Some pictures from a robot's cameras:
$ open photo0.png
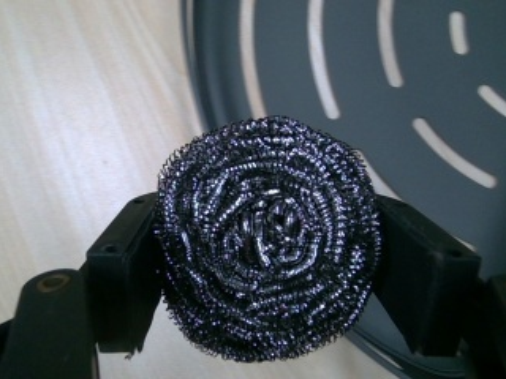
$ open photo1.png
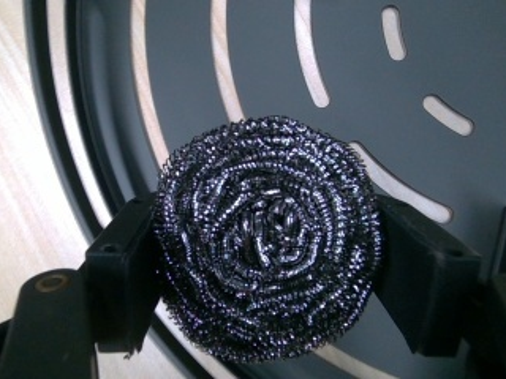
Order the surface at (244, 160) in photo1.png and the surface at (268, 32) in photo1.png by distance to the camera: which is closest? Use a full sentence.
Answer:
Looking at the surface at (244, 160) in photo1.png and the surface at (268, 32) in photo1.png, the camera sits closer to the surface at (244, 160) in photo1.png.
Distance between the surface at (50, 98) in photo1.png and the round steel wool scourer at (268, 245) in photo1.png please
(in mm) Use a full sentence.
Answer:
The distance from the surface at (50, 98) in photo1.png to the round steel wool scourer at (268, 245) in photo1.png is 149mm.
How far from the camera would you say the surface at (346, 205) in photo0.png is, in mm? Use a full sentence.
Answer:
The surface at (346, 205) in photo0.png has a depth from the camera of 81mm.
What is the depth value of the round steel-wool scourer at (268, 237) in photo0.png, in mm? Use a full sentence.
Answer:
The estimated depth of the round steel-wool scourer at (268, 237) in photo0.png from the camera is 79mm.
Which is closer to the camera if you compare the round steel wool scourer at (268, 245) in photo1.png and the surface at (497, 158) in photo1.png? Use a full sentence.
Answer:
Of the round steel wool scourer at (268, 245) in photo1.png and the surface at (497, 158) in photo1.png, the camera is closer to the round steel wool scourer at (268, 245) in photo1.png.
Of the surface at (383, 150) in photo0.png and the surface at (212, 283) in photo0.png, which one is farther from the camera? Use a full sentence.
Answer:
Comparing the surface at (212, 283) in photo0.png with the surface at (383, 150) in photo0.png, the object at greater depth is the surface at (383, 150) in photo0.png.
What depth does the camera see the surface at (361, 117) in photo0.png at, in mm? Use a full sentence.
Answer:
The surface at (361, 117) in photo0.png has a depth from the camera of 203mm.
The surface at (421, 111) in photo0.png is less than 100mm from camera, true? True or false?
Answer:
false
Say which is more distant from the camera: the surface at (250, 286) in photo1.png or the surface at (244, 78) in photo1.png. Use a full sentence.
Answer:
When the surface at (250, 286) in photo1.png and the surface at (244, 78) in photo1.png are compared by camera distance, the farther is the surface at (244, 78) in photo1.png.
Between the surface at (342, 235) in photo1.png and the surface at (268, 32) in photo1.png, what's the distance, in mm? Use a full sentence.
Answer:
A straight line from the surface at (342, 235) in photo1.png to the surface at (268, 32) in photo1.png would be 120mm long.
